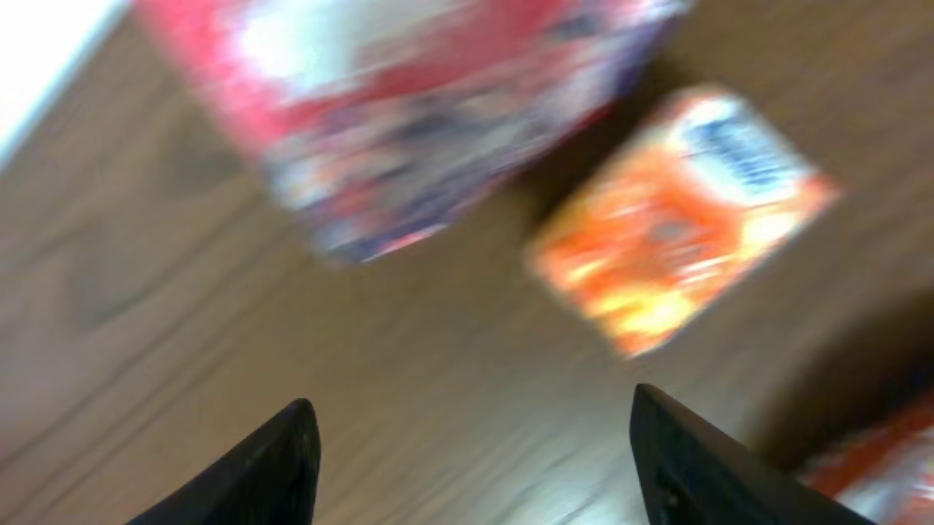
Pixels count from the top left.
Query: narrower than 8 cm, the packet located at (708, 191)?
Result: yes
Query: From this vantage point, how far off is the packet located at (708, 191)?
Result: roughly 0.140 m
